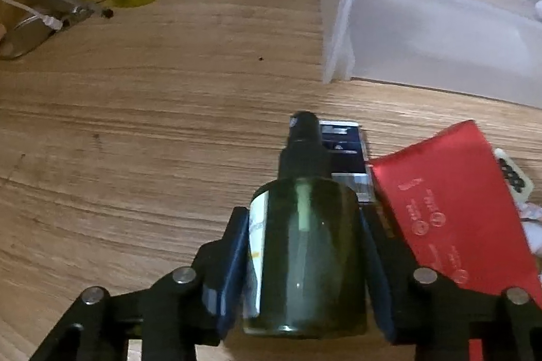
What's the depth to the dark green bottle at 304,283 in cm? Number only.
8.0
What does the dark green bottle at 304,283 measure across in cm? Number only.
3.5
How much distance separates the camera from the red packet at 444,190 in cm? Number only.
11.5
